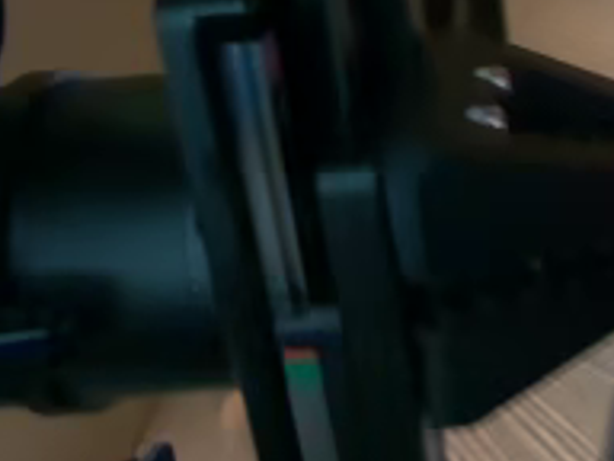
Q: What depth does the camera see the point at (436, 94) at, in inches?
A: About 6.6 in.
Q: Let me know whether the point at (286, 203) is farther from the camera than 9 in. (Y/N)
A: N.
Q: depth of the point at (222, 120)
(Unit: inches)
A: About 6.0 in.
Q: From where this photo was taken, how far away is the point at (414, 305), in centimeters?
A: About 16.2 cm.
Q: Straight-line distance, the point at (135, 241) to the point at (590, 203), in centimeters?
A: About 7.0 cm.
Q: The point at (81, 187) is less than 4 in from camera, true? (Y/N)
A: N.
